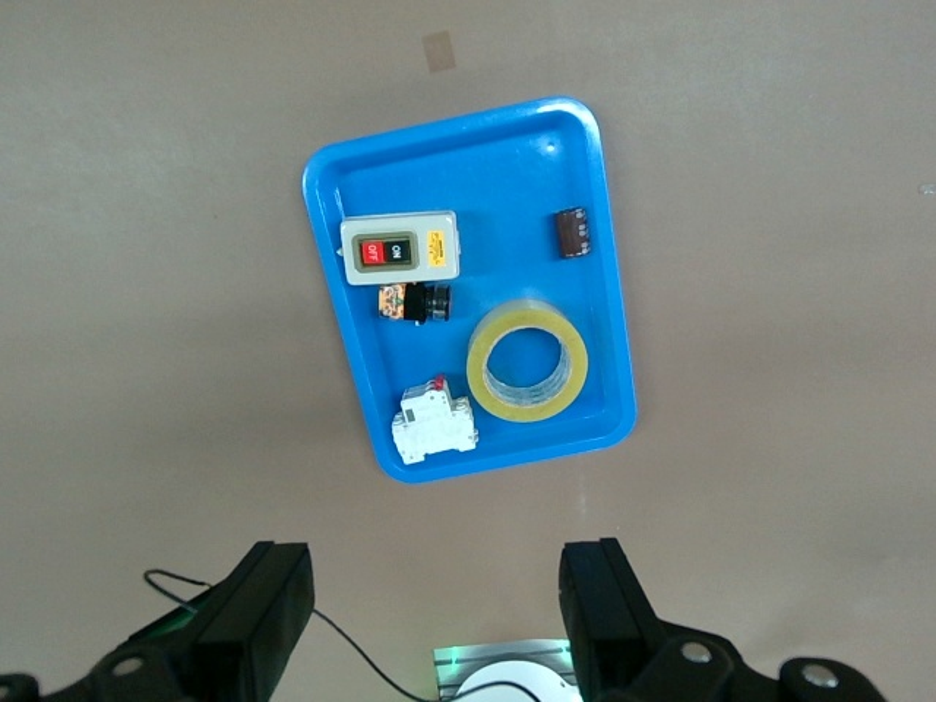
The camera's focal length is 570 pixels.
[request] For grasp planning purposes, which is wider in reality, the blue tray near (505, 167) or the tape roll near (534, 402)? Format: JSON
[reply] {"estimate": "blue tray"}
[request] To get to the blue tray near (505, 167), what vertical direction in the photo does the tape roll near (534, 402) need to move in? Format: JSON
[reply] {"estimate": "up"}
